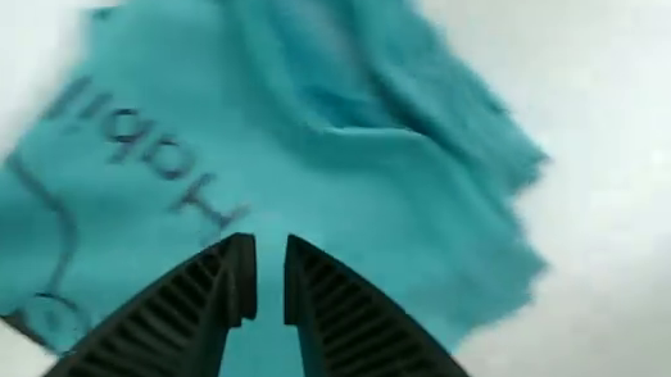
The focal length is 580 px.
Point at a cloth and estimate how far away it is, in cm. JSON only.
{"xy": [270, 92], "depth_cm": 18.5}
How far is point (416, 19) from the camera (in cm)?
17.7
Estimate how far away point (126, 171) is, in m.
0.20
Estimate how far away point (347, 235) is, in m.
0.20
